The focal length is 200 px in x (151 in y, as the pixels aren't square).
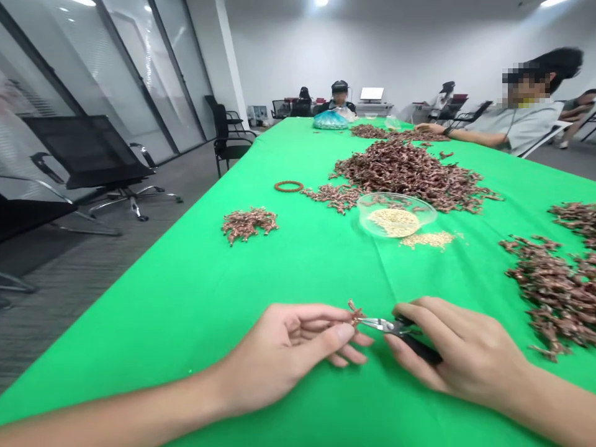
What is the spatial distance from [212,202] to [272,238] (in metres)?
0.228

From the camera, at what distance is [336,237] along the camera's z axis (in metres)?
0.371

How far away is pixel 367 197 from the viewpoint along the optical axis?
0.495 metres

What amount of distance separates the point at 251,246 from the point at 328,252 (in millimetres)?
136

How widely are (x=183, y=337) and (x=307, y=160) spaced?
76.0 centimetres

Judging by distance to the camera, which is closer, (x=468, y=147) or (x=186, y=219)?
(x=186, y=219)

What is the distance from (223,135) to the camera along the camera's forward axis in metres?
2.026

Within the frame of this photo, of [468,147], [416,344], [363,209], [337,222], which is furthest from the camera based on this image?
[468,147]

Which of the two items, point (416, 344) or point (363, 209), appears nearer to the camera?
point (416, 344)

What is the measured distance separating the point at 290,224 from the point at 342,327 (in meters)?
0.264

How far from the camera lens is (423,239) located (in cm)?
36.6

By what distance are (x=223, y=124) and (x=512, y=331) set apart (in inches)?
98.77

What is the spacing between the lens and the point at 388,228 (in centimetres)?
38.7

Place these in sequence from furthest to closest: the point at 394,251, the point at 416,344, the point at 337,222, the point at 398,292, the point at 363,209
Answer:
the point at 363,209
the point at 337,222
the point at 394,251
the point at 398,292
the point at 416,344

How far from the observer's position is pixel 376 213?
0.426 meters

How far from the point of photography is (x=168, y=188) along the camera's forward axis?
2.935 meters

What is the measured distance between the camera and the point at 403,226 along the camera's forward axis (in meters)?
0.378

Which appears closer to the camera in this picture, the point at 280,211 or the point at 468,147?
the point at 280,211

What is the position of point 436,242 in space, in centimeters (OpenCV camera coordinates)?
(26.0, 4.6, 36.1)

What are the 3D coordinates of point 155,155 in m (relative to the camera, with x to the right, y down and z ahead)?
(-2.082, -1.325, 2.929)

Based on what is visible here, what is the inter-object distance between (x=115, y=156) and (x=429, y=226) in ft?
7.755

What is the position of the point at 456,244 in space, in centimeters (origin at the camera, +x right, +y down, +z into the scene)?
(29.3, 5.2, 35.4)

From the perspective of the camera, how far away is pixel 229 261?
1.071 ft
